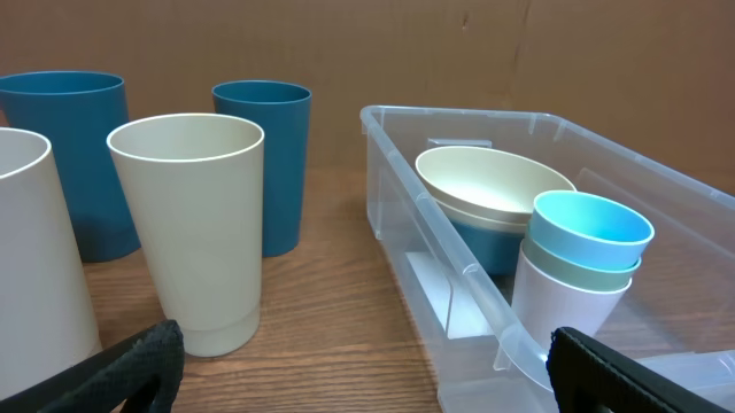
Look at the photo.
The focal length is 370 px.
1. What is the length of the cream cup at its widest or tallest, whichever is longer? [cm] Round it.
18
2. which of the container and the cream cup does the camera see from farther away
container
